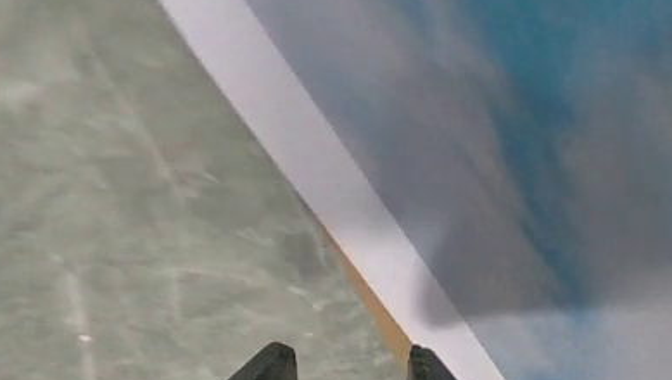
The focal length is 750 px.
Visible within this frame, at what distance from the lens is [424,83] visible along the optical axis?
13.0cm

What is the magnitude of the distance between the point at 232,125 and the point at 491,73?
0.159 ft

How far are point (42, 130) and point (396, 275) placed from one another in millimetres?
75

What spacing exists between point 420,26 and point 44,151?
0.260ft

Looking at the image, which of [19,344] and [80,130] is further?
[19,344]

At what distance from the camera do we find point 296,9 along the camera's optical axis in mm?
127

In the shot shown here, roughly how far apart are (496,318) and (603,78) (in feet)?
0.188

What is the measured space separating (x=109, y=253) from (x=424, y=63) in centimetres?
8.2

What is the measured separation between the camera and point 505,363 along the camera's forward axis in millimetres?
162

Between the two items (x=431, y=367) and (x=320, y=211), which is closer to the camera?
(x=431, y=367)

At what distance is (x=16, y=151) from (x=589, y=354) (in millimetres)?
127

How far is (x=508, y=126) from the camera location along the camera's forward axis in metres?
0.131

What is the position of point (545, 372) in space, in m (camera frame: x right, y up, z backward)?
(0.047, -0.041, -0.162)

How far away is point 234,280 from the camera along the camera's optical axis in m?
0.164

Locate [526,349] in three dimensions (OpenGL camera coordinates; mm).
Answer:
(42, -35, -159)

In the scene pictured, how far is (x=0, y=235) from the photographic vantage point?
16.8cm

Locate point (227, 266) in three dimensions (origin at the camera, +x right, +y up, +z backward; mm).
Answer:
(-23, -17, -162)

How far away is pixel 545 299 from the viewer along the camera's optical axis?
0.494ft

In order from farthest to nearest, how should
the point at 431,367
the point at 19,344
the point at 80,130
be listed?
the point at 19,344
the point at 80,130
the point at 431,367

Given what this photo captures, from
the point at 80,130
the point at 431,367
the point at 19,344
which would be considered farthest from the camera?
the point at 19,344

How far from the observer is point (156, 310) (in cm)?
17.3

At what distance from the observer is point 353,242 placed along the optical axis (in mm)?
152

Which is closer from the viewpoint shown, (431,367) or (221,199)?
(431,367)
